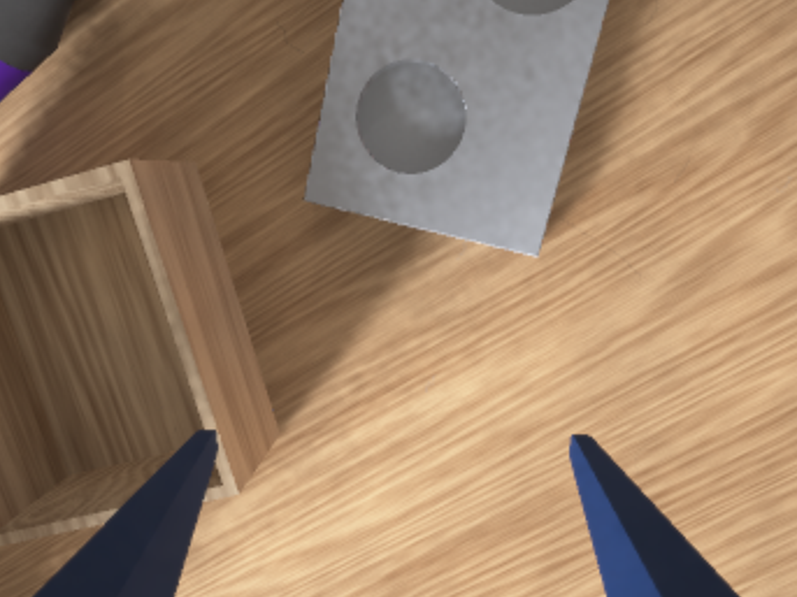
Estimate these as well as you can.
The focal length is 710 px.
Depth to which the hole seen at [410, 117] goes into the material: 8 mm
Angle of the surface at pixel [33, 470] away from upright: 0°
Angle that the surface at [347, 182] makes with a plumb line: 90°
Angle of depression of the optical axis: 79°
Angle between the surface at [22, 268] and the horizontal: 0°
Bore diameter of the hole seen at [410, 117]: 36 mm
